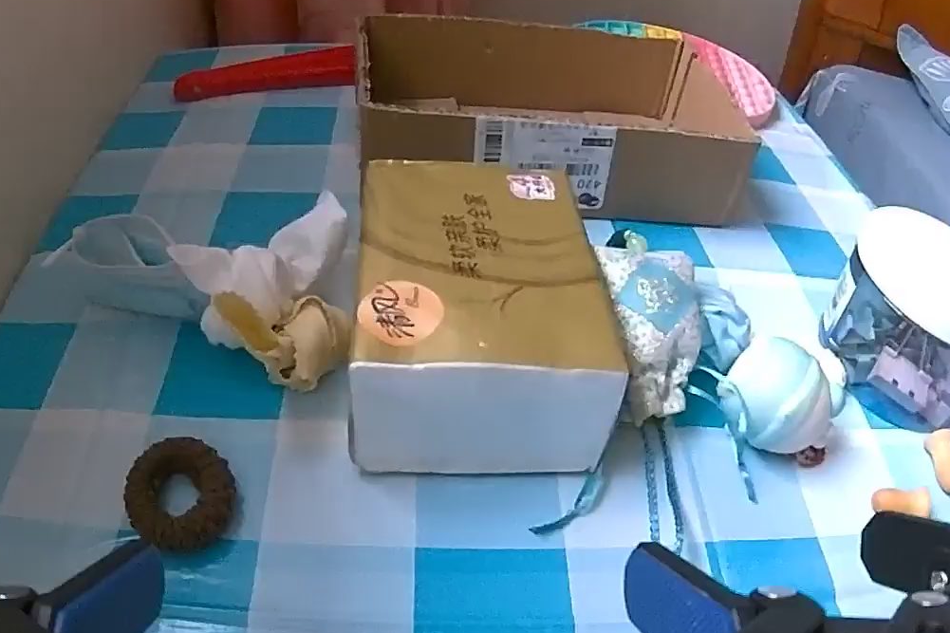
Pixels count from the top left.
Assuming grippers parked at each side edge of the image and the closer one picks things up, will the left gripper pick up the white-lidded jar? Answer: No
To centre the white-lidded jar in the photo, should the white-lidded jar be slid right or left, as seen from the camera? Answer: Left
